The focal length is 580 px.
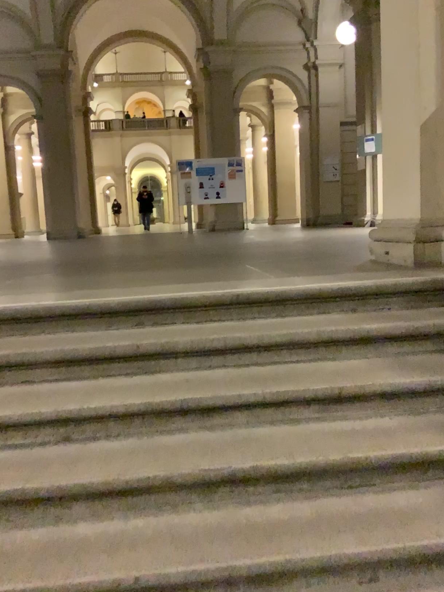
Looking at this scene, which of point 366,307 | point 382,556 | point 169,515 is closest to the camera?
point 382,556

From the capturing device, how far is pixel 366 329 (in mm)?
2591

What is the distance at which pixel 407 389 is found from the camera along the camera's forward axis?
236 centimetres

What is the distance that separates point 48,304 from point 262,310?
3.38 feet

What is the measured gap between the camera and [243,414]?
2250 mm

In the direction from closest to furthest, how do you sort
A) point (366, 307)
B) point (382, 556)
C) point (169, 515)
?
point (382, 556) < point (169, 515) < point (366, 307)

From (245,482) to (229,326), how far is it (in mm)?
827

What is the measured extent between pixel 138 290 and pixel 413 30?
2320 mm

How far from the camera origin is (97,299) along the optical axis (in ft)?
9.29

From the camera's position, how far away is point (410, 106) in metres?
3.63

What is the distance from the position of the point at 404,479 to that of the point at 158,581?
90 centimetres

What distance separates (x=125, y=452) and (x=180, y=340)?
681 millimetres

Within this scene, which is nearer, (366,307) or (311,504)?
(311,504)

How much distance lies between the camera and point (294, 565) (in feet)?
5.57

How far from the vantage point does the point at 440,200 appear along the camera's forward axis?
11.4 ft

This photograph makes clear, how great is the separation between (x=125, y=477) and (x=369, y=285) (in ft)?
5.09

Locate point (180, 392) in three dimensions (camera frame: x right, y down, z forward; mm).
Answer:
(-164, 376, 2281)

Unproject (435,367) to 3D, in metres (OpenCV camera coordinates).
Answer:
(0.86, 0.29, 2.38)

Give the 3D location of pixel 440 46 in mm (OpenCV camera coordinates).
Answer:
(1283, -1463, 3403)

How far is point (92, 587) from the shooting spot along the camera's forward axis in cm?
161

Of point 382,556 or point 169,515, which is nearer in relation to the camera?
point 382,556

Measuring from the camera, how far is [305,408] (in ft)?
7.49
